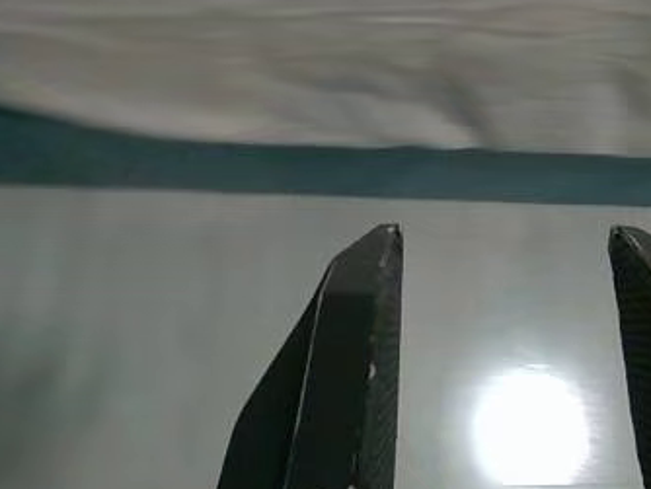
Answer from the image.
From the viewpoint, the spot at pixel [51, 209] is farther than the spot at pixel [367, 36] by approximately 40 cm.
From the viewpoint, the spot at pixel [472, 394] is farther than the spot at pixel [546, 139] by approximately 14 cm.
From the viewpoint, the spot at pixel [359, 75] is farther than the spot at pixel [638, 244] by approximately 45 cm.
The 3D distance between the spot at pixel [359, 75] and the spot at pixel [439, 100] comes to 6 cm.
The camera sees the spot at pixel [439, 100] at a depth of 56 cm.
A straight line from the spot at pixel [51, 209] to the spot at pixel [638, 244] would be 87 cm long.
